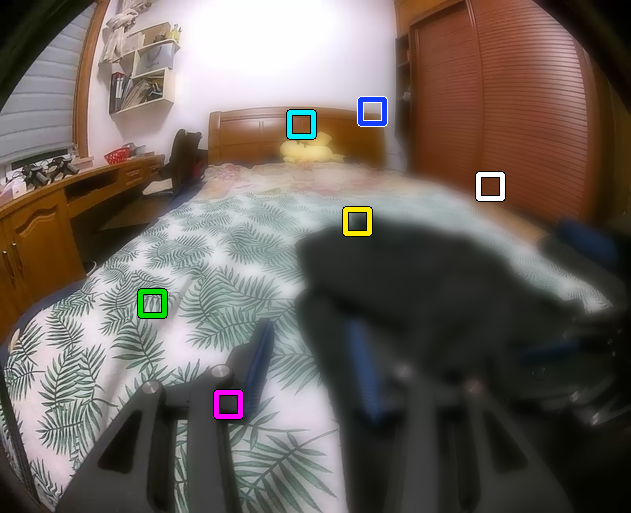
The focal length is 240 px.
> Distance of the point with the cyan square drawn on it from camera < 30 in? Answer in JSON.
{"answer": false}
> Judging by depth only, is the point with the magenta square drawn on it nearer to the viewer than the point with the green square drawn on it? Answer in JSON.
{"answer": true}
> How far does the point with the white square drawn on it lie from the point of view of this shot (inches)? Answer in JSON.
{"answer_in": 38.1}
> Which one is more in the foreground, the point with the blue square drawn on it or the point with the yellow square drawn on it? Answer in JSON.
{"answer": "point with the yellow square drawn on it"}
